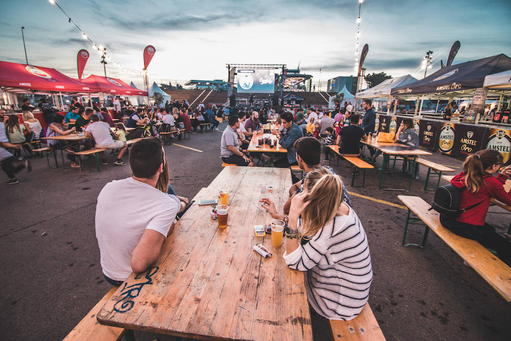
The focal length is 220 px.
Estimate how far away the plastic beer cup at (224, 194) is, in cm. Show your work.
Edge pixels: (223, 186), (223, 205)
Actual size ≈ 19.3 cm
Apparent size = 205 - 186 = 19 px
Depth = focal length · actual size / apparent size = 220 · 19.3 / 19 = 223.5 cm
